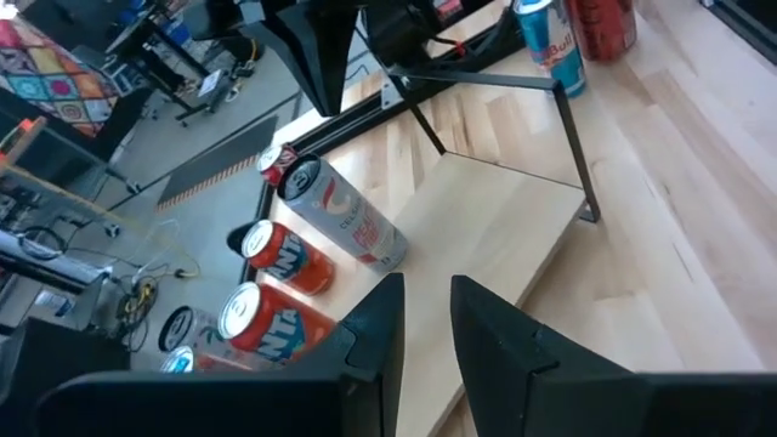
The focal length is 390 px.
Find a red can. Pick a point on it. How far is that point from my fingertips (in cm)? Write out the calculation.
Where the fingertips would meet: at (428, 290), depth: about 11.0 cm
Red can: at (276, 250), depth: about 49.3 cm
Ahead = object depth - fingertip depth = 49.3 - 11.0 = 38.3 cm
Right of the fingertips: about -15.5 cm
Down from the fingertips: about 1.7 cm
Straight-line distance = sqrt(ahead^2 + right^2 + down^2) = sqrt(38.3^2 + (-15.5)^2 + 1.7^2) = 41.4 cm
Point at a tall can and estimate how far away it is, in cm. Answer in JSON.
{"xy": [317, 193], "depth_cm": 35.7}
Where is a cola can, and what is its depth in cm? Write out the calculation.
Position in the image: (279, 155)
Edges: (263, 176), (287, 144)
Apparent size = sqrt((287 - 263)^2 + (176 - 144)^2) = 40 px
Real size: about 6.2 cm
Depth = focal length * real size / apparent size = 390 * 6.2 / 40 = 60.5 cm
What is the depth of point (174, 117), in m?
4.628
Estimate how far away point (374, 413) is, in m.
0.046
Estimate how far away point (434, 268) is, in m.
0.424
